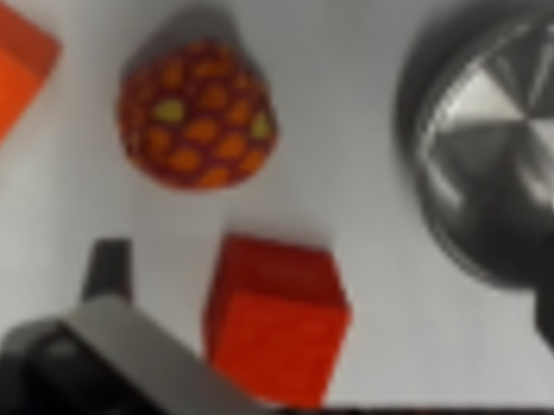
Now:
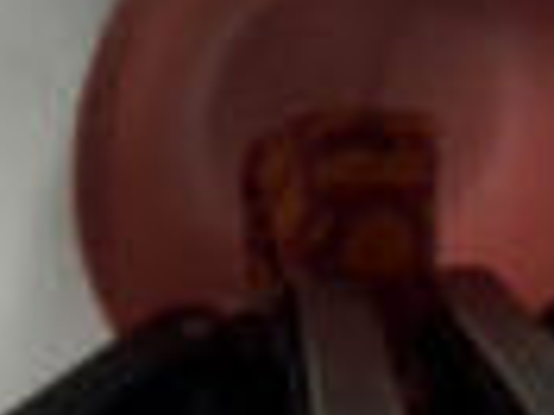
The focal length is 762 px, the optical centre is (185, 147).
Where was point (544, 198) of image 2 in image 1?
out of view
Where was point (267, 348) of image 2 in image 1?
on the gripper
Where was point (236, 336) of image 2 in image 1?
on the gripper
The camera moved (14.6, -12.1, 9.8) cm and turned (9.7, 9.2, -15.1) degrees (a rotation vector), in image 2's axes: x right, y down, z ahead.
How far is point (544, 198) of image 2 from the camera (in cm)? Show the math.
Same point in image 1: out of view, so can't triangulate
Estimated depth ~ 24.5 cm
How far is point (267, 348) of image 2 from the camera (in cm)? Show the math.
Same point in image 1: it moves with the camera, so can't triangulate
Estimated depth ~ 11.4 cm
